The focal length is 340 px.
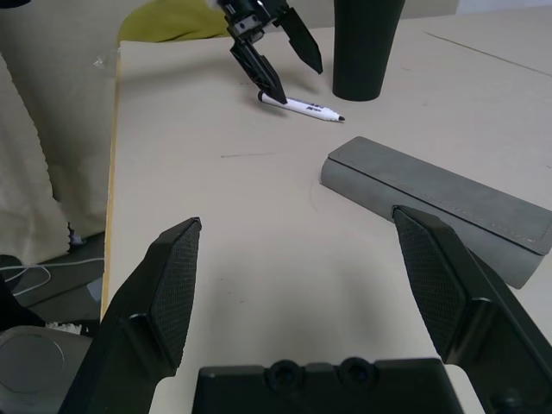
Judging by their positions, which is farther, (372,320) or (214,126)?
(214,126)

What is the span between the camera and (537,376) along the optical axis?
2.53 inches

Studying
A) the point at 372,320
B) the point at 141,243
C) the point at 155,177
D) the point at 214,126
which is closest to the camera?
the point at 372,320

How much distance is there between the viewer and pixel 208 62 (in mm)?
512

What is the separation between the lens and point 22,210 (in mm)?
1001

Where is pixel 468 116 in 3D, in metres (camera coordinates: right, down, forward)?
(0.228, -0.105, 0.388)

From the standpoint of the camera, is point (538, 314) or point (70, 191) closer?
point (538, 314)

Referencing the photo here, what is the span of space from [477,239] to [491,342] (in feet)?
0.502

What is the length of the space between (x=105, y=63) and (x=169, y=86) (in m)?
0.196

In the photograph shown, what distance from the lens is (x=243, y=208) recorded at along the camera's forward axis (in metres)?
0.270

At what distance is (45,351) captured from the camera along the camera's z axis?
11.11 inches

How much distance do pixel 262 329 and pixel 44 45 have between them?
925 mm

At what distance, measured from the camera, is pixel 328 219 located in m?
0.262

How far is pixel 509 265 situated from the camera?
20.1 cm

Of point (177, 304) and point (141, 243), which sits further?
point (141, 243)

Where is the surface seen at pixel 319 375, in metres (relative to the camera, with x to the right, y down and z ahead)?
(0.009, 0.031, 0.062)

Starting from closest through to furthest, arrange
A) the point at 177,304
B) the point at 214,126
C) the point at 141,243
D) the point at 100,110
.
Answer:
the point at 177,304 < the point at 141,243 < the point at 214,126 < the point at 100,110

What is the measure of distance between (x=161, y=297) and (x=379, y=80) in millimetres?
393

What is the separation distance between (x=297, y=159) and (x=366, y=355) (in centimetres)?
18.9

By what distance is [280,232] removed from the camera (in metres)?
0.251

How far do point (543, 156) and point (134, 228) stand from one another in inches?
15.11

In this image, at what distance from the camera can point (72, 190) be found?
105.3 centimetres

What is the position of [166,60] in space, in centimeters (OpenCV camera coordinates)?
(-16.1, -22.4, 51.7)
